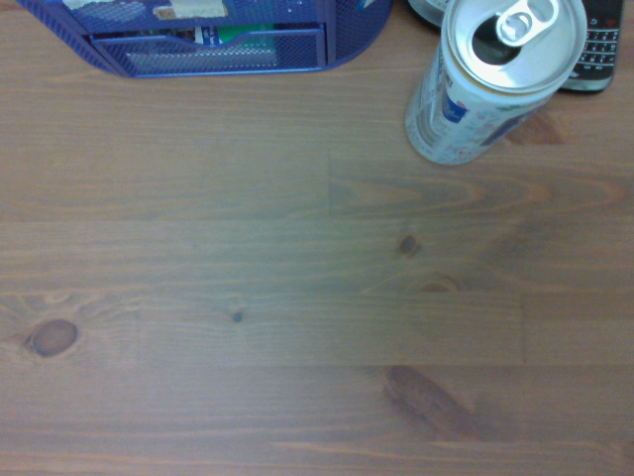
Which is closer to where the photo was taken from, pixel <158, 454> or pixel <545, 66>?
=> Pixel <545, 66>, by the look of it.
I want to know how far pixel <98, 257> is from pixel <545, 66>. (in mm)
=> Estimated: 285 mm.
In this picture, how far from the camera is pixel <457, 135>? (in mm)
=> The camera is 315 mm from pixel <457, 135>.
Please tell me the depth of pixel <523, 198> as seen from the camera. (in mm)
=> It's 383 mm away.
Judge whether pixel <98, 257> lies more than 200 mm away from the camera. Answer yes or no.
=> Yes
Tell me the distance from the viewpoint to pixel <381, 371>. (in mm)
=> Estimated at 375 mm.
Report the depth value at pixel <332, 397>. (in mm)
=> Depth: 375 mm.
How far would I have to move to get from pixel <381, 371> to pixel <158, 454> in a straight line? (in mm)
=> I'd say 147 mm.
